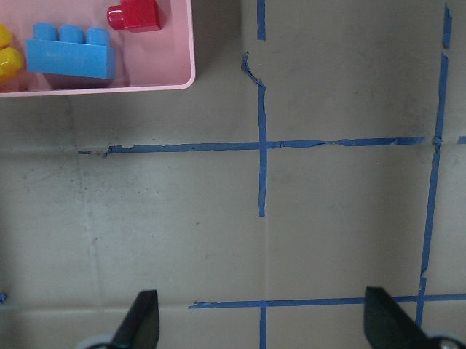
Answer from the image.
Q: Before I pick it up, is the block near (54, 52) wider than 0.03 m? Yes or no?
A: Yes.
